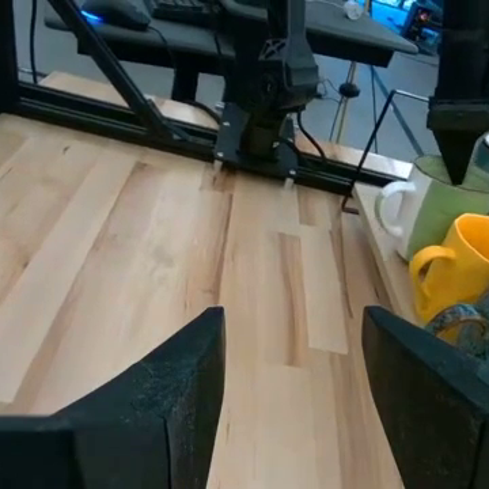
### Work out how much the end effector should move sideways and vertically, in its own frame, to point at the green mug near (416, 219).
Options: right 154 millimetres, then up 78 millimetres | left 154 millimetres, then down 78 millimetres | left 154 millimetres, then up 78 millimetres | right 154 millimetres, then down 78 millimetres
right 154 millimetres, then down 78 millimetres

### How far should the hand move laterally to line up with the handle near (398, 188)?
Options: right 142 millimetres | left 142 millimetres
right 142 millimetres

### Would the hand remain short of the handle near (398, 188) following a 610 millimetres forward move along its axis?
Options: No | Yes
No

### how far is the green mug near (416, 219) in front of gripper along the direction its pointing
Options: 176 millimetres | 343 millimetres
343 millimetres

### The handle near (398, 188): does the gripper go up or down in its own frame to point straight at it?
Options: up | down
down

